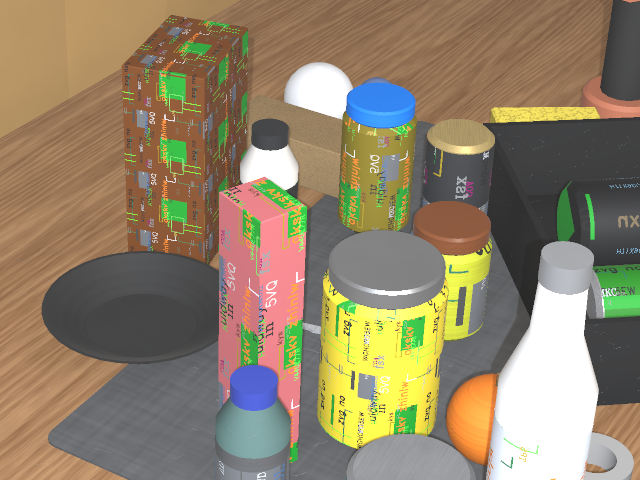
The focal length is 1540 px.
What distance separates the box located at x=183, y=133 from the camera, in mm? 1202
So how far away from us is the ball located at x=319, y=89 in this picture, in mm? 1430
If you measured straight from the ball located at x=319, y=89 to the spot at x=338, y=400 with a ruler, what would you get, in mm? 445
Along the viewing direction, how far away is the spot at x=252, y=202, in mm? 959
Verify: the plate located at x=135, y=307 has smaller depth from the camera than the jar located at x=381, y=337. nope
